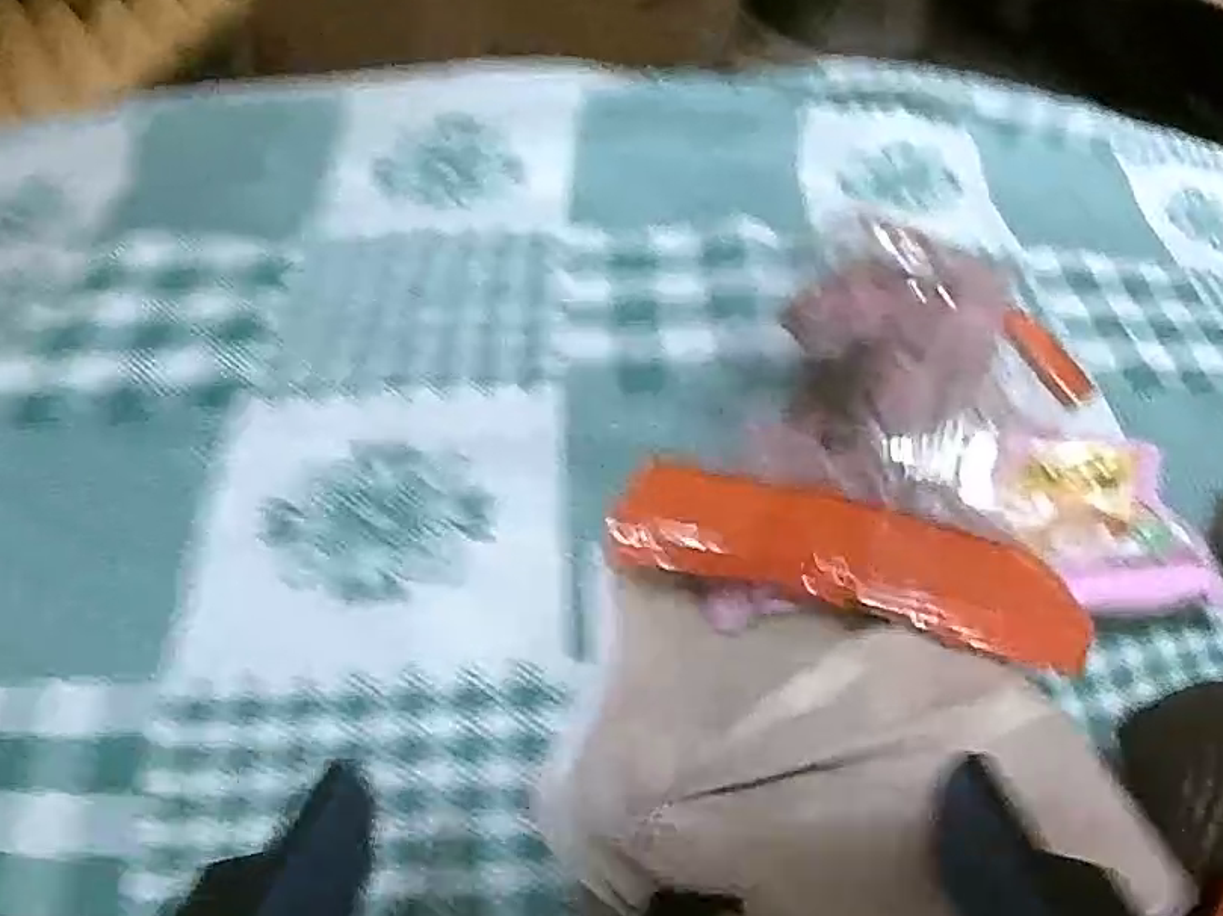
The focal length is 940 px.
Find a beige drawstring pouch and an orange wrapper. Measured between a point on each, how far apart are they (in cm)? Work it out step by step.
Beige drawstring pouch: pixel (803, 785), depth ≈ 12.1 cm
Orange wrapper: pixel (848, 566), depth ≈ 15.3 cm
Gap in the image plane ≈ 3.1 cm
Depth gap = 15.3 - 12.1 = 3.2 cm
Total distance = √(gap in the image plane² + depth gap²) = √(3.1² + 3.2²) = 4.5 cm
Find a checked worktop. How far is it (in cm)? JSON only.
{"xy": [47, 543], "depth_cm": 17.5}
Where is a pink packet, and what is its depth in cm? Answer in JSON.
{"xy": [1120, 520], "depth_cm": 20.2}
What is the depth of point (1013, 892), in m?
0.091
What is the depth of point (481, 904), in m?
0.143
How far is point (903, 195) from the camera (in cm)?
30.6
